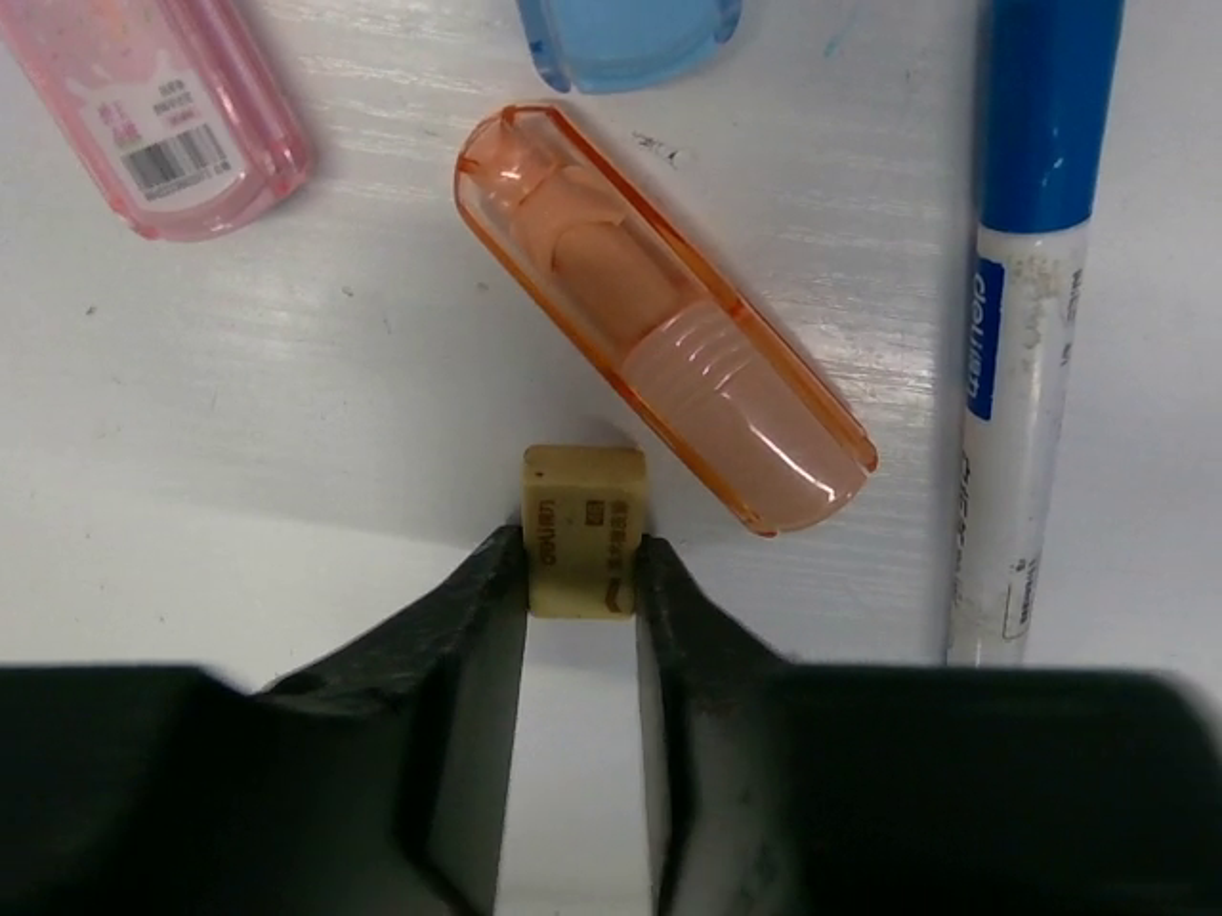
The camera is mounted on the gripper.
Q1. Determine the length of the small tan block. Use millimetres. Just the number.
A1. 33

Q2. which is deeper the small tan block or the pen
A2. small tan block

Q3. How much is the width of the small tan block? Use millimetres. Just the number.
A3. 21

